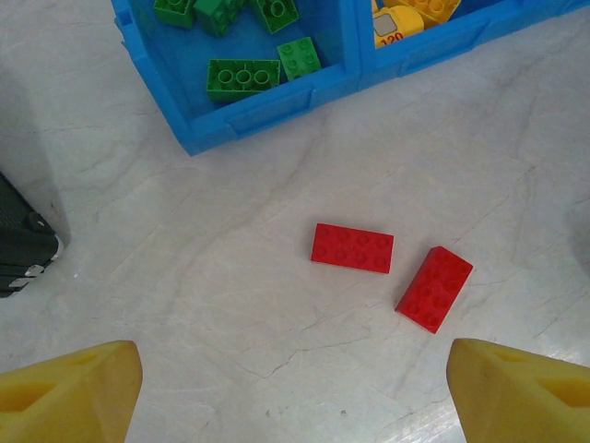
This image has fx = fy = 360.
pixel x=92, y=30 camera depth (centimeters) = 36
pixel x=454, y=110 range from camera (centimeters) = 33
est. distance pixel x=208, y=54 to pixel x=342, y=57 (centimeters) = 14
distant one of pixel x=457, y=390, pixel x=208, y=54 = pixel x=208, y=54
estimated depth of pixel x=410, y=82 (centimeters) = 34
pixel x=342, y=57 camera depth (centimeters) = 28
distance camera to pixel x=354, y=341 (centimeters) = 30
